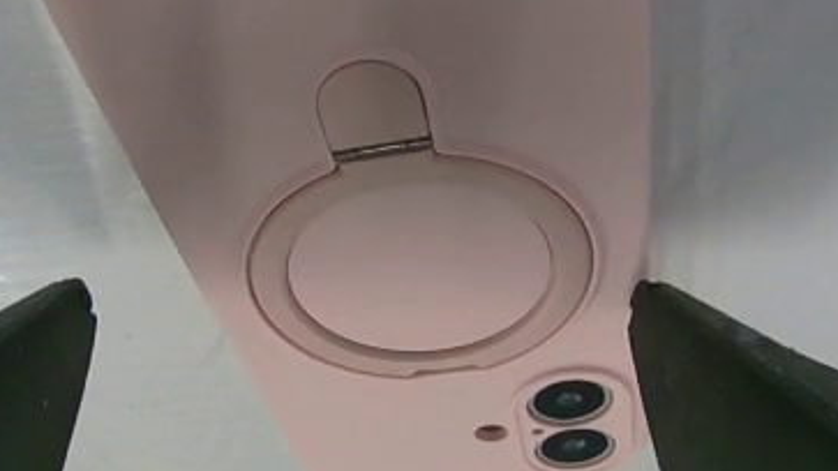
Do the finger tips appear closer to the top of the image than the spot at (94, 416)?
Yes.

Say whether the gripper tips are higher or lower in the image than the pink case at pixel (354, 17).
The gripper tips are lower in the image.

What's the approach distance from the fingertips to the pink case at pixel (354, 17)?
Around 1.2 centimeters forward.

